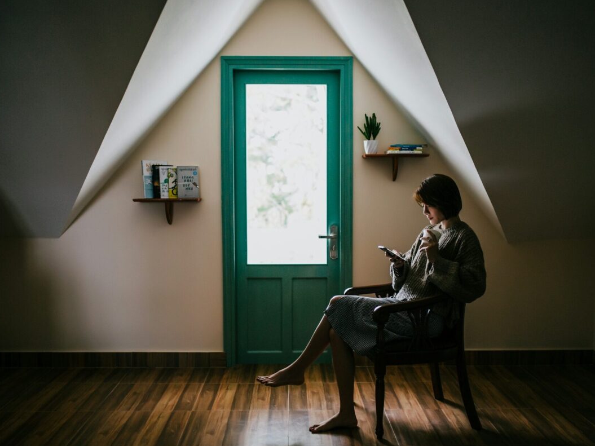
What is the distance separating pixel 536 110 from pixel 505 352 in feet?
6.35

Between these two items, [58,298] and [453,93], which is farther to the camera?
[58,298]

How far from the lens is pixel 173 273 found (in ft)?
11.5

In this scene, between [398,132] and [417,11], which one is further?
[398,132]

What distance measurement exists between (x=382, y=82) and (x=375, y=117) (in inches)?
9.7

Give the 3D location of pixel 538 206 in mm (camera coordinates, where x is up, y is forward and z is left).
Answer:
(109, 3094, -1608)

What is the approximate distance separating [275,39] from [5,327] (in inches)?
117

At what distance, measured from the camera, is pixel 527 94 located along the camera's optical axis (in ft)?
7.63

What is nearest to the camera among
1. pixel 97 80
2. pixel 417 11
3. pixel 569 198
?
pixel 417 11

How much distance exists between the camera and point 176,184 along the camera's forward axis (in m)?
3.33

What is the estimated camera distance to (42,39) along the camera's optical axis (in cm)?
217

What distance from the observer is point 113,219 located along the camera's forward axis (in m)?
3.45

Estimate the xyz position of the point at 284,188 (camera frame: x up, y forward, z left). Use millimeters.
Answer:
(268, 3542, 99)

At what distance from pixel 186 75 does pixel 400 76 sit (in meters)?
1.42

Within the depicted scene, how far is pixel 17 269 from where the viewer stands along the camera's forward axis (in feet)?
11.4

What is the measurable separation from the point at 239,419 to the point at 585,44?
2.59m

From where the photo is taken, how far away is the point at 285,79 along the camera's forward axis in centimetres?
348

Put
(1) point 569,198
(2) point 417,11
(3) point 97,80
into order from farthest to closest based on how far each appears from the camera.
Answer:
(1) point 569,198 > (3) point 97,80 > (2) point 417,11

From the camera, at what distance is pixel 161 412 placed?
2.78 meters

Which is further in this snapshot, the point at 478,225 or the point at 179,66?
the point at 478,225

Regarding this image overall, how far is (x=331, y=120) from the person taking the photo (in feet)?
11.5

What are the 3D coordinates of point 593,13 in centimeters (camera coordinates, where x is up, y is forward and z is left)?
(87, 192, -122)

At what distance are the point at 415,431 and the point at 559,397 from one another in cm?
108
